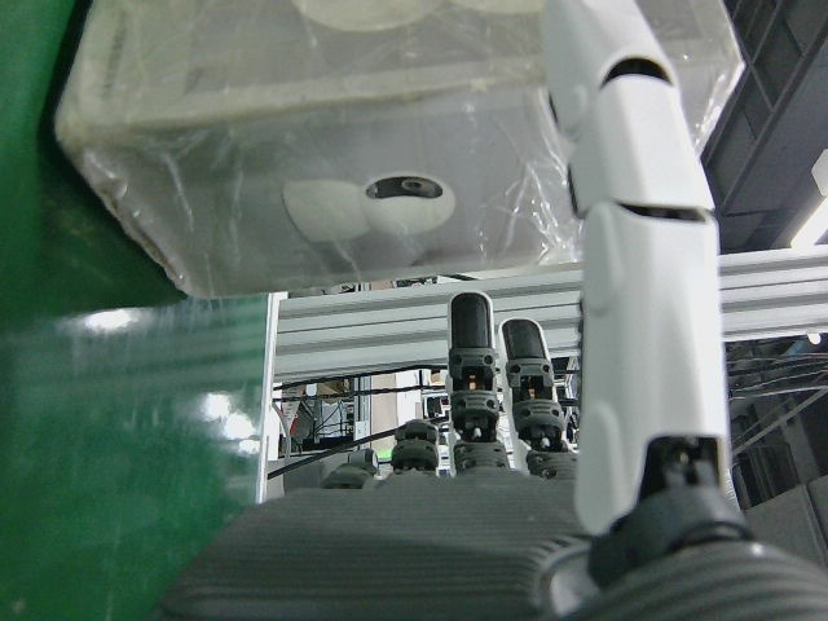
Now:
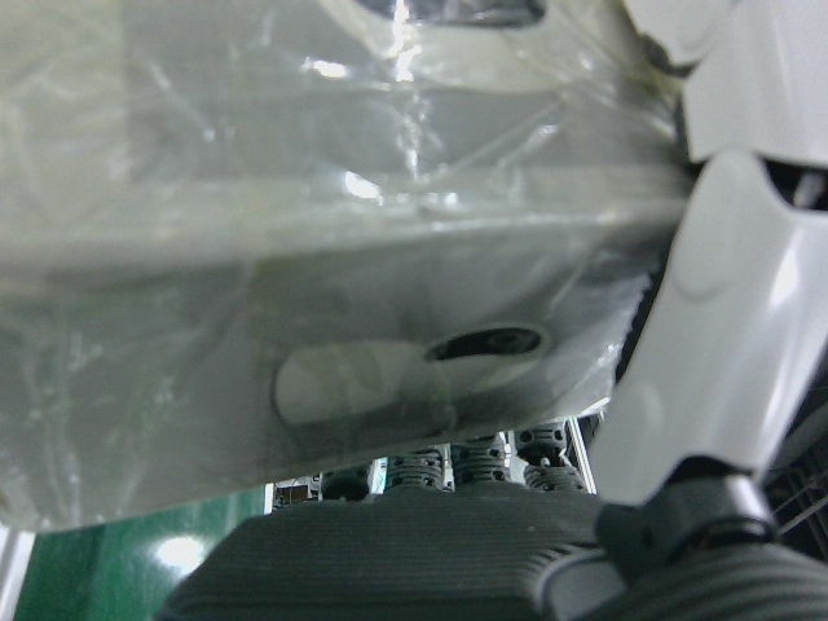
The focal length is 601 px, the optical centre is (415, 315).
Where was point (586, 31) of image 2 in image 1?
out of view
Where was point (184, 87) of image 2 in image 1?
out of view
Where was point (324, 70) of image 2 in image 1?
out of view
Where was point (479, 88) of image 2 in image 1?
out of view
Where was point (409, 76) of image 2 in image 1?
out of view
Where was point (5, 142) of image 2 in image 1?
out of view
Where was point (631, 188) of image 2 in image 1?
out of view
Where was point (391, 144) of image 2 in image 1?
out of view
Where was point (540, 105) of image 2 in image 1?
out of view
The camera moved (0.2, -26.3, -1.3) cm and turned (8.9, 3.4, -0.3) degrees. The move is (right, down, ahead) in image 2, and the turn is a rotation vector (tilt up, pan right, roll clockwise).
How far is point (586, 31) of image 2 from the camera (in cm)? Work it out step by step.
Same point in image 1: out of view, so can't triangulate
Estimated depth ≈ 18.9 cm
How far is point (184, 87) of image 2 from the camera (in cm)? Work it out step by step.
Same point in image 1: out of view, so can't triangulate
Estimated depth ≈ 15.3 cm
